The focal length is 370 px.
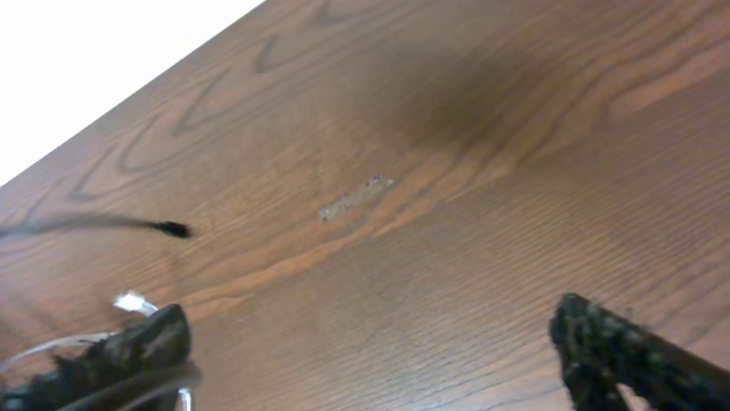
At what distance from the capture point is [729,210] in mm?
260

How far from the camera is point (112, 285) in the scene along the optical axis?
45.6 centimetres

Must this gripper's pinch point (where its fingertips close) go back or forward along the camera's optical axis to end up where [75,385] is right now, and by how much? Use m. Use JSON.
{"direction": "back", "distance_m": 0.034}

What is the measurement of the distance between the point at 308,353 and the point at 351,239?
0.114 m

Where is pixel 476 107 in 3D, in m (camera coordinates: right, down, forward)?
(0.107, -0.089, 0.344)

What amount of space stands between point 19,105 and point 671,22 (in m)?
0.729

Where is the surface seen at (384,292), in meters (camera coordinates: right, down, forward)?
(0.021, 0.080, 0.334)

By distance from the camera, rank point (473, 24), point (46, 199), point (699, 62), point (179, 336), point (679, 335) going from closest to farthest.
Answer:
point (179, 336) < point (679, 335) < point (699, 62) < point (473, 24) < point (46, 199)

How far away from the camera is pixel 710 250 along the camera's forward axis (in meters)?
0.259

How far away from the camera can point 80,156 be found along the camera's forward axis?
53.9 cm

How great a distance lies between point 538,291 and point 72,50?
1.887ft

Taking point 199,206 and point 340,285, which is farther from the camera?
point 199,206

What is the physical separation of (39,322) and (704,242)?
0.721 meters

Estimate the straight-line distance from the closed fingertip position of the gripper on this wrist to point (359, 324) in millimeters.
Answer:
252

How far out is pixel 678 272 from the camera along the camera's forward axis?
262 millimetres

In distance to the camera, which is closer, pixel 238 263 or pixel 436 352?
pixel 436 352

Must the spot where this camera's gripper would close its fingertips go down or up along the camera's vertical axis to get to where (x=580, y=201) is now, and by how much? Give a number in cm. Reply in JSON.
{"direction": "up", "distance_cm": 3.7}

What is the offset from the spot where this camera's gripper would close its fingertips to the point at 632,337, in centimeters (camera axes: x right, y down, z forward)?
(5.6, -0.8, -2.0)

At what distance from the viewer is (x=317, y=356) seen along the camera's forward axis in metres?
0.343

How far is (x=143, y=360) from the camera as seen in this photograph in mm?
76

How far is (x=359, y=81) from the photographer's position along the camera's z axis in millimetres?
397

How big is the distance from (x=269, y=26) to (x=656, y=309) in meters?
0.485

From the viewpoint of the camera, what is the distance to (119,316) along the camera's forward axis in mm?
440

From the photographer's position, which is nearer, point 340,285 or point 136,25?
point 340,285

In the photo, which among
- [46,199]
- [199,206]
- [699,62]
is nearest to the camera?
[699,62]

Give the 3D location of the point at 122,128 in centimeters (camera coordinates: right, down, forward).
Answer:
(-33.7, -10.6, 51.9)

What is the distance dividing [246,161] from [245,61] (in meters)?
0.137
